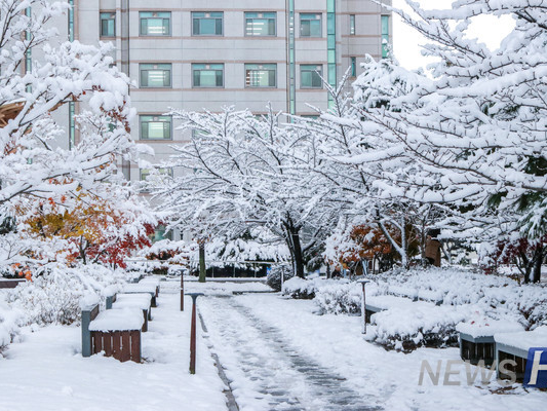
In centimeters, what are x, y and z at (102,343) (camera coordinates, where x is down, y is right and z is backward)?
(213, -264, -1103)

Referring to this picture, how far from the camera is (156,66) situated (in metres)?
49.9

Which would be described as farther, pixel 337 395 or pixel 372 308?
pixel 372 308

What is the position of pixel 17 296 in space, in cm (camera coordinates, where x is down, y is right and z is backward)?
(221, -622, -1742)

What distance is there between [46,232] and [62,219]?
0.98m

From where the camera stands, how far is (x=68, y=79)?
31.1ft

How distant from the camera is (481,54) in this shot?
7.29 metres

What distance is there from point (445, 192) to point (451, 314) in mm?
4733

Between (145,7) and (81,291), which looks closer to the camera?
(81,291)

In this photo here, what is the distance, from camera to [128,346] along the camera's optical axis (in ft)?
36.2

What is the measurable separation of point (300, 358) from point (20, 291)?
7975mm

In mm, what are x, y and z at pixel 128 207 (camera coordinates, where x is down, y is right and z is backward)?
(24, -2210, -10911)

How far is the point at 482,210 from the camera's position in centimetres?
1186

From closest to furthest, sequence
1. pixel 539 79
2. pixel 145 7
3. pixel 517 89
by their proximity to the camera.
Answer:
pixel 539 79 < pixel 517 89 < pixel 145 7

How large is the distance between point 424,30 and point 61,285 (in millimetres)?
11033

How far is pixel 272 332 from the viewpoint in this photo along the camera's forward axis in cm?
1681

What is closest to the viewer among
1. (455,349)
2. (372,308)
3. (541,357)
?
(541,357)

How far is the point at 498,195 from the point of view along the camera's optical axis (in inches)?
389

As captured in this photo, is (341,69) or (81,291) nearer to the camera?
(81,291)

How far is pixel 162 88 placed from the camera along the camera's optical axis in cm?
4982

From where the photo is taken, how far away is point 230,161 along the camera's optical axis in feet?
90.2

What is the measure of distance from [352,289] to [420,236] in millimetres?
4449

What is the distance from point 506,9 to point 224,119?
19.3m
